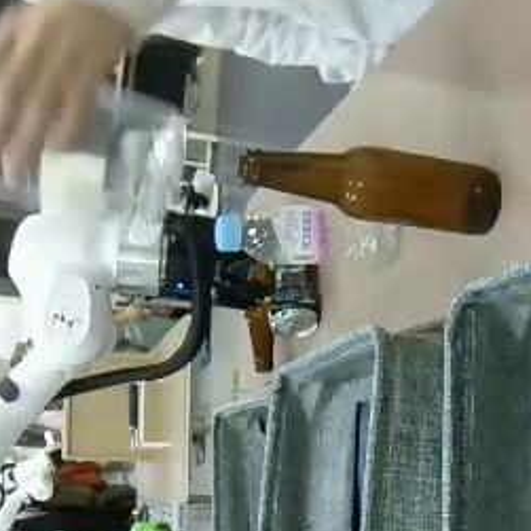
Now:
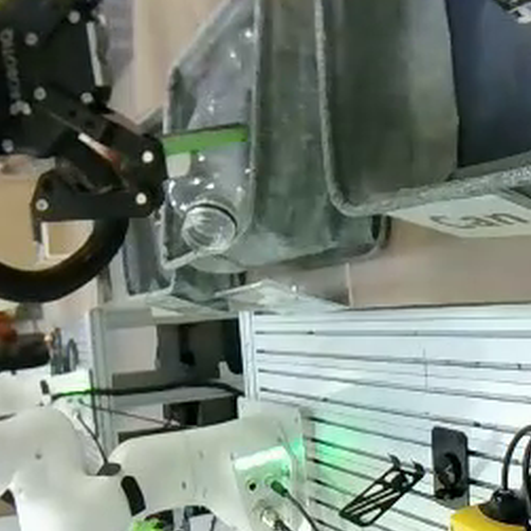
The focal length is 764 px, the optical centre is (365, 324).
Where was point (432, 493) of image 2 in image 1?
out of view
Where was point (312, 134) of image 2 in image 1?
out of view
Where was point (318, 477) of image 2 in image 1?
out of view
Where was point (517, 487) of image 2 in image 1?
out of view
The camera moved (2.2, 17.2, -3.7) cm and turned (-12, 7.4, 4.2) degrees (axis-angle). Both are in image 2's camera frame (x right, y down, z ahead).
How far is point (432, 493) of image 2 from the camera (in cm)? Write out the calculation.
Same point in image 1: out of view, so can't triangulate
Depth ≈ 82.3 cm
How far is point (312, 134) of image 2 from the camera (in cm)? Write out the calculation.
Same point in image 1: out of view, so can't triangulate
Depth ≈ 55.2 cm
